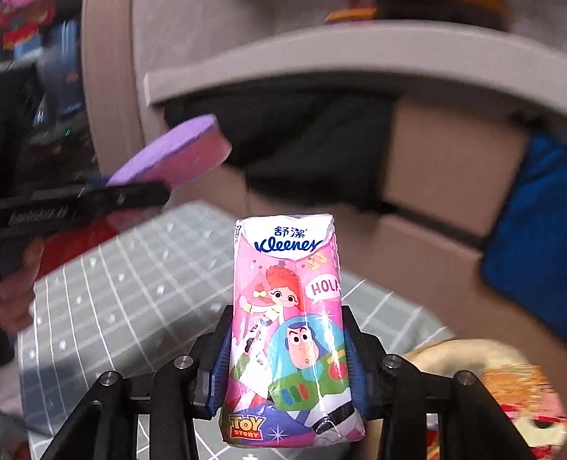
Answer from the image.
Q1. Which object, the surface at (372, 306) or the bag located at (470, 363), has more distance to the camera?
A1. The surface at (372, 306), by depth.

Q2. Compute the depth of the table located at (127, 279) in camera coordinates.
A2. I'd estimate 392 mm.

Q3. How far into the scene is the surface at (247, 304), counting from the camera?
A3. The surface at (247, 304) sits about 103 mm away.

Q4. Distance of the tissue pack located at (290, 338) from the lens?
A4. Somewhere near 93 mm.

